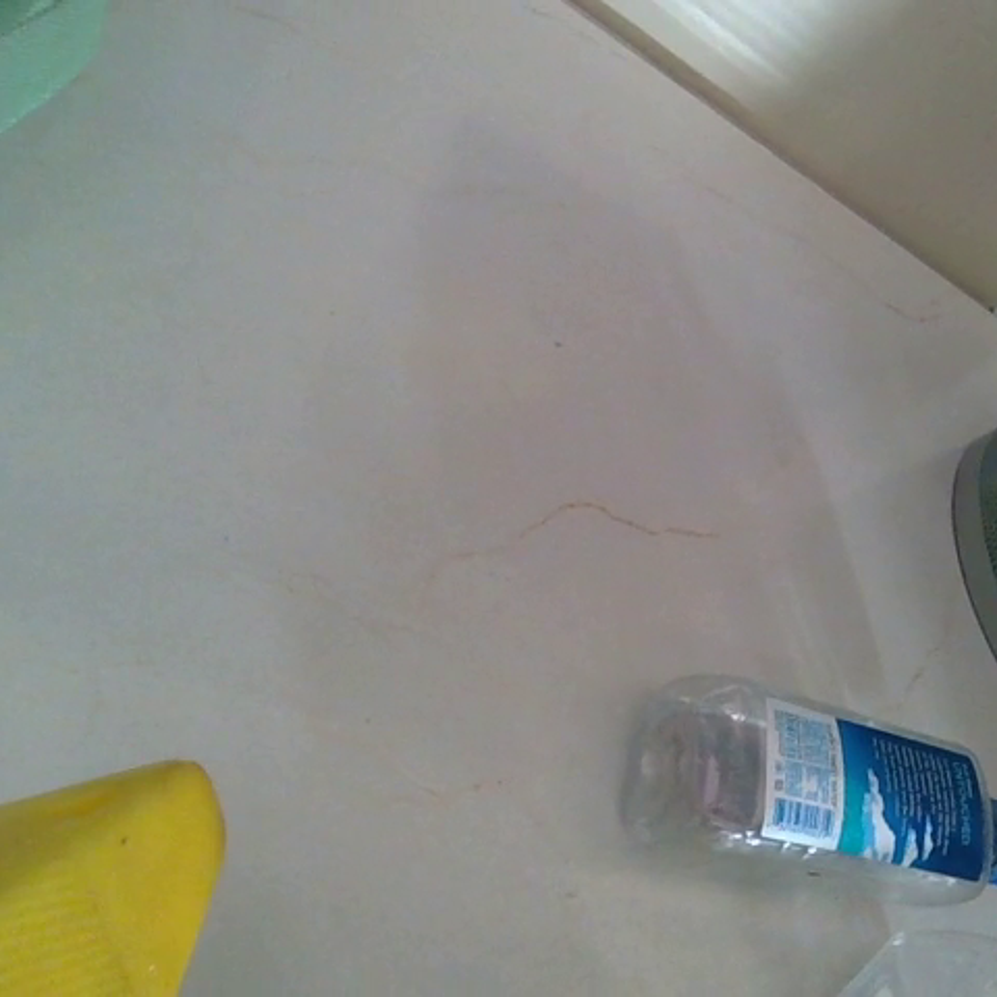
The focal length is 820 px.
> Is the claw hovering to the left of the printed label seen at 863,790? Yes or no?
yes
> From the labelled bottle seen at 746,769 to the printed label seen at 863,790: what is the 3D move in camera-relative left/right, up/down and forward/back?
38 mm to the right / 11 mm down / 12 mm forward
